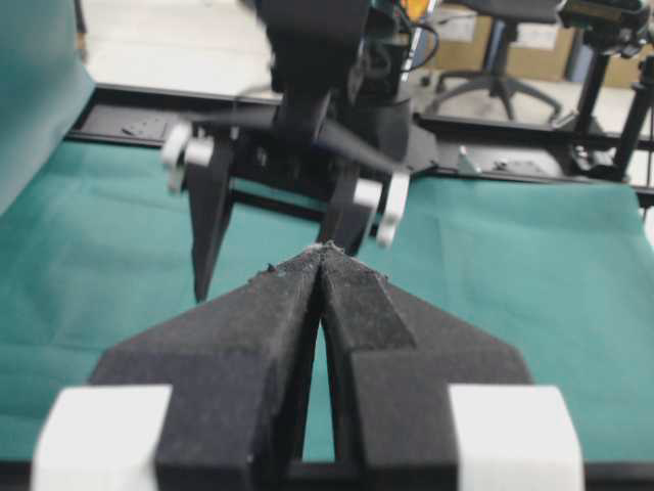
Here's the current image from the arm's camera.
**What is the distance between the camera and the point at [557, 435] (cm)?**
Close to 5.3 centimeters.

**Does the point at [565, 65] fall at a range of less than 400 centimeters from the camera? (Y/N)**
Y.

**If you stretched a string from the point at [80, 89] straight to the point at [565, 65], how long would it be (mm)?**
Best guess: 2635 millimeters.

